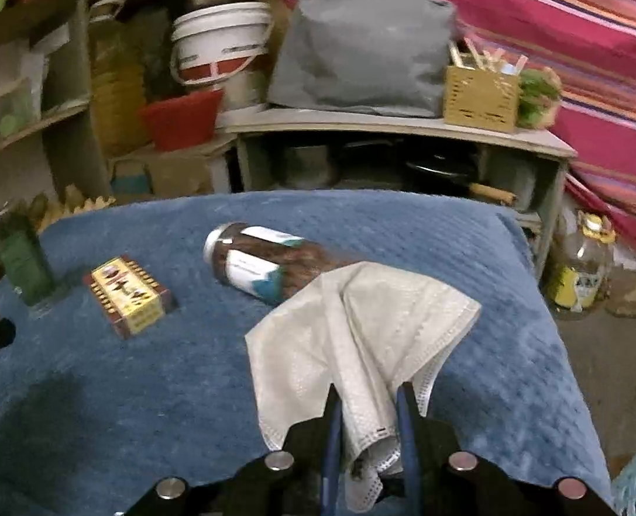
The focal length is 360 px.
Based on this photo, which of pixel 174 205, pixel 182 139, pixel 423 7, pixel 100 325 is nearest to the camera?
pixel 100 325

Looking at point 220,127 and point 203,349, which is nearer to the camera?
point 203,349

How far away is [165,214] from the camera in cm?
45.7

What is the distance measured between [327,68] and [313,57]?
5.4 cm

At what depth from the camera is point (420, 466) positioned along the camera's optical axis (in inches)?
2.72

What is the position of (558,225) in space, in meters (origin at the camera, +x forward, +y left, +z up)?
(0.935, -0.733, 0.120)

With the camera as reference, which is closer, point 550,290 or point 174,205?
point 174,205

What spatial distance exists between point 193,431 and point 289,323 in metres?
0.120

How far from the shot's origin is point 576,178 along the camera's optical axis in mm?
959

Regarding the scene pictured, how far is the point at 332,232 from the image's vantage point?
38.4 centimetres

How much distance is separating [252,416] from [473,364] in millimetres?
149

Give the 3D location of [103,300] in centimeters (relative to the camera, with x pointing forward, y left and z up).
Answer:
(29.8, 20.5, -3.4)

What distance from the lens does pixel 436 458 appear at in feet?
0.234

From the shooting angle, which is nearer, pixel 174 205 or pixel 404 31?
pixel 174 205

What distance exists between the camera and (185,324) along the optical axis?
289mm

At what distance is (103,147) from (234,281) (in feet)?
2.499

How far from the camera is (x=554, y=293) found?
0.918 m

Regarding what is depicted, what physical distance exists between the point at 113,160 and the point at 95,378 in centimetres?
75.6

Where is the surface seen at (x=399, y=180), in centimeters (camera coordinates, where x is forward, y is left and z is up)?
(86.9, -19.7, 19.5)

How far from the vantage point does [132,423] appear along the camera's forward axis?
0.204 metres

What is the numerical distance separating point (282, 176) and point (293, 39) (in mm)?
379

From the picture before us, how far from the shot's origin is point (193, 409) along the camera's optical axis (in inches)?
8.40

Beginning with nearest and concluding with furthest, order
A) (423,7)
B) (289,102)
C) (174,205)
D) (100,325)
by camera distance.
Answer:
(100,325) < (174,205) < (423,7) < (289,102)
